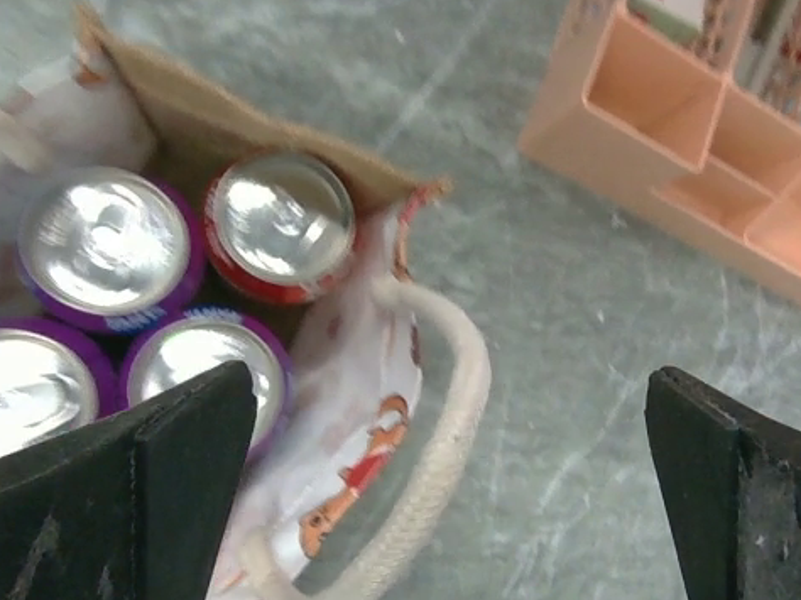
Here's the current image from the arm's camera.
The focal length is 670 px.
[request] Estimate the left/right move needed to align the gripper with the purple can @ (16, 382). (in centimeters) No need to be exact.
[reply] Approximately 16 cm to the left.
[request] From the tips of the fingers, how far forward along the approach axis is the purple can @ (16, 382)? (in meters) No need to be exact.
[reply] Around 0.04 m to go.
